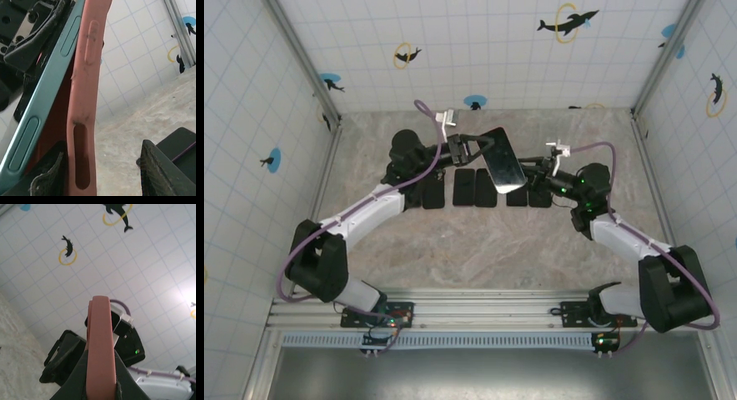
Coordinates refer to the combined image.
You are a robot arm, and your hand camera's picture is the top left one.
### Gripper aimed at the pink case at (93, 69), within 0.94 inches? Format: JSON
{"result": false}

